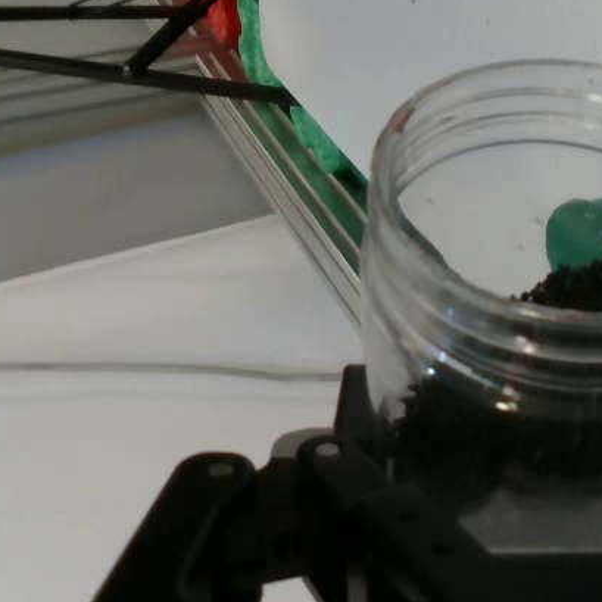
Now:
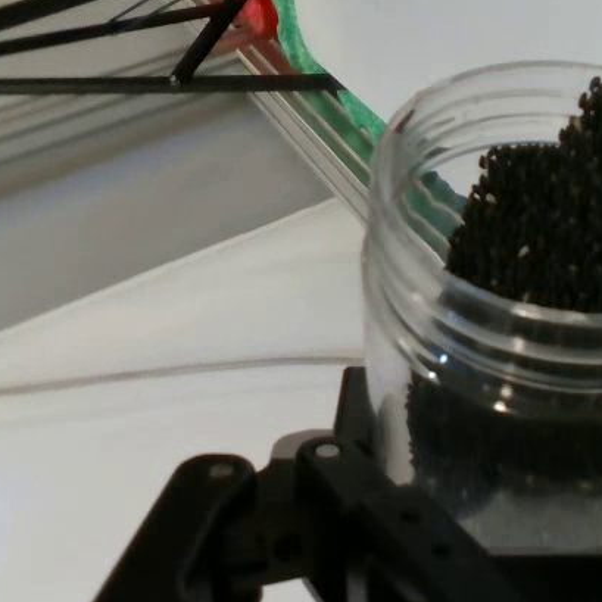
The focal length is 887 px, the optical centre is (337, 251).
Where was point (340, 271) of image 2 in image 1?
[270, 287]
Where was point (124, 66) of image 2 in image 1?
[77, 54]
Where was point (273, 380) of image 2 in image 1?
[186, 388]
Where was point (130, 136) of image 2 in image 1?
[73, 124]
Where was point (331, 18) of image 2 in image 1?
[294, 33]
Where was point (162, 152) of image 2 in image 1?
[105, 144]
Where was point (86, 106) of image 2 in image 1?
[32, 87]
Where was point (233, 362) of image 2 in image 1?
[147, 365]
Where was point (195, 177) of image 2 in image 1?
[134, 174]
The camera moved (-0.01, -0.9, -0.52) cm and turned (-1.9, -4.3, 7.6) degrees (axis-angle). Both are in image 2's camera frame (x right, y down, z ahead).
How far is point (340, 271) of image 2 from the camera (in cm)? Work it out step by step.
In image 1: (270, 287)
Lens distortion: small
With the camera's turn undone = (270, 287) rotated by (1.9, 4.3, -7.6) degrees = (340, 262)
Parallax in y = 262 - 271 = -9 px, too small to triangulate
Depth ≈ 90.2 cm
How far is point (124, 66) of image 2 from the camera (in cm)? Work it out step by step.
In image 1: (77, 54)
Lens distortion: small
With the camera's turn undone = (77, 54) rotated by (1.9, 4.3, -7.6) degrees = (121, 59)
Parallax in y = 59 - 66 = -7 px, too small to triangulate
Depth ≈ 117.6 cm
